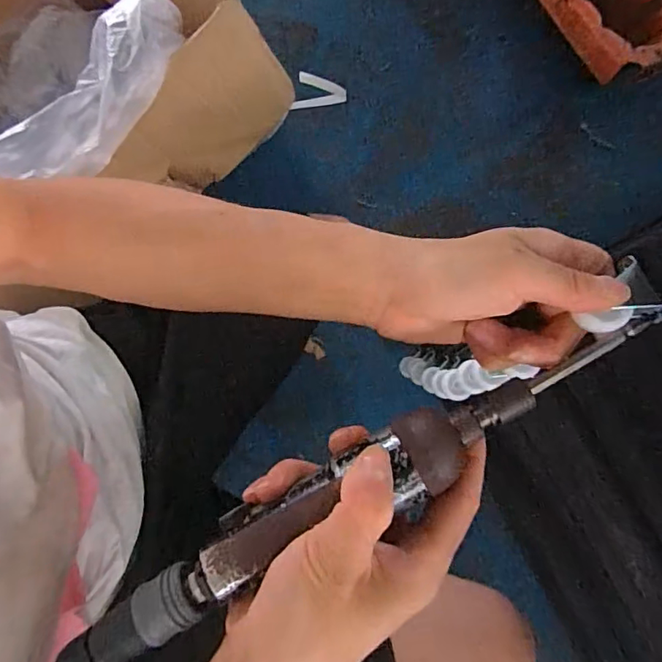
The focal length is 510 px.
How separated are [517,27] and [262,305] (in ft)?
2.430

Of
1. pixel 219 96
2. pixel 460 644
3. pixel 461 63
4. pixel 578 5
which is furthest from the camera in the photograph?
pixel 461 63

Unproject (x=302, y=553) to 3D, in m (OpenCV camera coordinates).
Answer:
(-0.013, 0.097, 0.236)

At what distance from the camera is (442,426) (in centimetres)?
26.3

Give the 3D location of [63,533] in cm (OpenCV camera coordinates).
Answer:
(-17.3, 12.9, 34.2)

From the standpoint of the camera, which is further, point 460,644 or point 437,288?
point 460,644

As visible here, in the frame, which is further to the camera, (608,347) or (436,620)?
(436,620)

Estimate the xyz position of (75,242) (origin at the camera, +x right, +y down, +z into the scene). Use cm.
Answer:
(-15.2, -5.3, 29.9)

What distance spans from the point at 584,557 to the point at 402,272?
26.25 inches

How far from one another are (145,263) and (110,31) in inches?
12.93

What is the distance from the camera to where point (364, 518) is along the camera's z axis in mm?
225

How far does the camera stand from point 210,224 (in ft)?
0.953

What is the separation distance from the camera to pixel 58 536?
33.9 centimetres

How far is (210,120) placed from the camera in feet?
1.960

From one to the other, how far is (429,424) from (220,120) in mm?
494

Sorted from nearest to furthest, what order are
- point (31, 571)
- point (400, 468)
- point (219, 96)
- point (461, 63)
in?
point (400, 468) < point (31, 571) < point (219, 96) < point (461, 63)

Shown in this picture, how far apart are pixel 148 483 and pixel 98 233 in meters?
0.266

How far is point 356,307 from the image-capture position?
28.2 centimetres

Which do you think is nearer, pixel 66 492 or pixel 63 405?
pixel 66 492

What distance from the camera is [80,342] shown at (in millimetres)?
465

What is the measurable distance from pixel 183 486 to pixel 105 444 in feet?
0.277

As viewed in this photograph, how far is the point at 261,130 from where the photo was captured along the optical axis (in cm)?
63.9

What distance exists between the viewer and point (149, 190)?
0.308 meters
